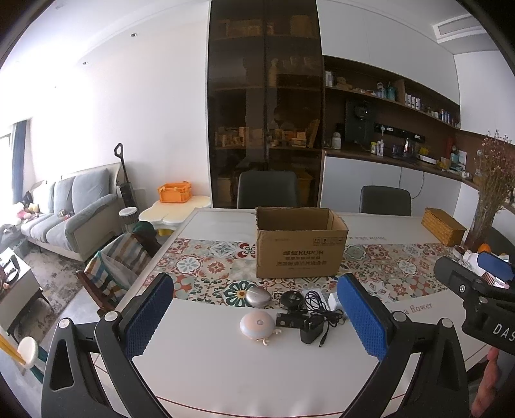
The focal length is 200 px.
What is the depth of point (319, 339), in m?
0.342
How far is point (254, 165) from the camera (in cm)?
146.6
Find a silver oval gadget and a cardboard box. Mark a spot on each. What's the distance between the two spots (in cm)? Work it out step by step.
Silver oval gadget: pixel (258, 298), depth ≈ 42.7 cm
Cardboard box: pixel (299, 241), depth ≈ 46.1 cm
Difference in the image plane ≈ 16.1 cm
Depth difference = 46.1 − 42.7 = 3.4 cm
Straight-line distance = √(difference in the image plane² + depth difference²) = √(16.1² + 3.4²) = 16.5 cm
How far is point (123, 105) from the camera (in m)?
1.568
